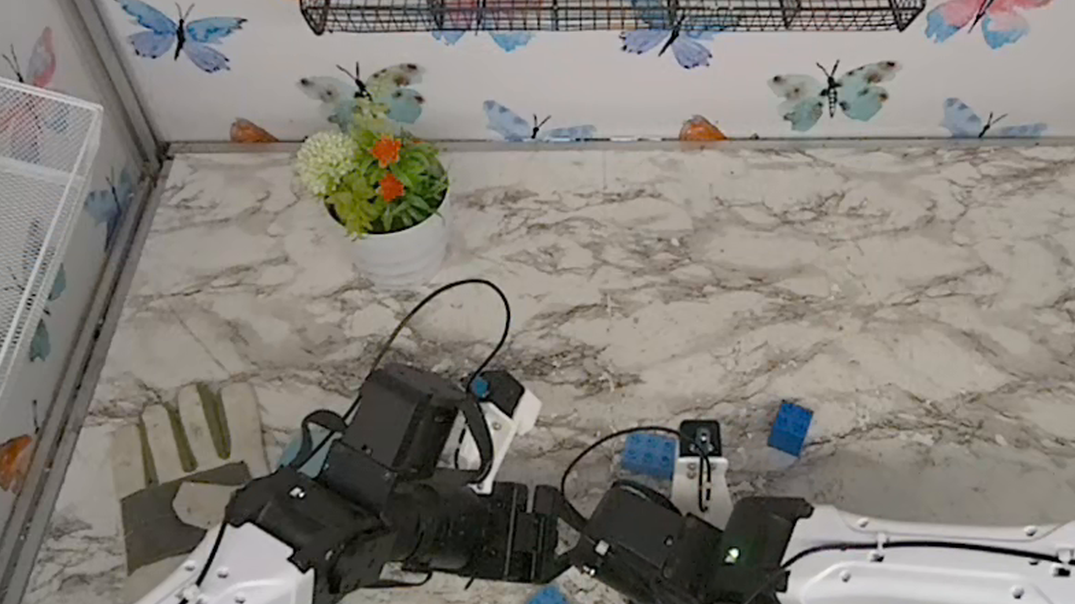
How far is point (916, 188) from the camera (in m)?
1.196
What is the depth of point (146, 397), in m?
1.017
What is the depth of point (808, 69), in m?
1.193
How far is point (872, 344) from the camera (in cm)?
106.0
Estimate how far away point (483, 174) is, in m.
1.226
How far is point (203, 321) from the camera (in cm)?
107.6
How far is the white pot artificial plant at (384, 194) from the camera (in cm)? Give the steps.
Edges: (333, 228), (435, 160)
Actual size ≈ 11.5 cm
Size in the image = √((435 − 333)² + (228 − 160)²) = 123 px
Focal length ≈ 1030 px
Distance from the camera = focal length × actual size ÷ size in the image = 1030 × 11.5 ÷ 123 = 96.3 cm
